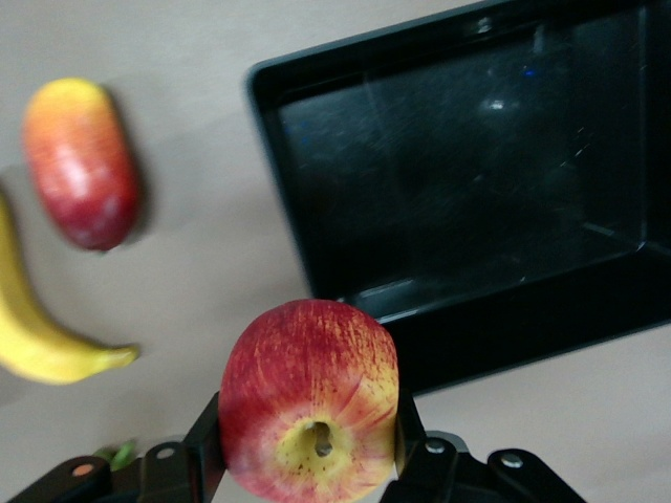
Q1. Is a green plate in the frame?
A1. No.

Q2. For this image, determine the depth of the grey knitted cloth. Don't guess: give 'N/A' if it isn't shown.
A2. N/A

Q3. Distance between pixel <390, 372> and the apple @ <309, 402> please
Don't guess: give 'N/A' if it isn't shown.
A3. 31 mm.

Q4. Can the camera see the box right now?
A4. Yes.

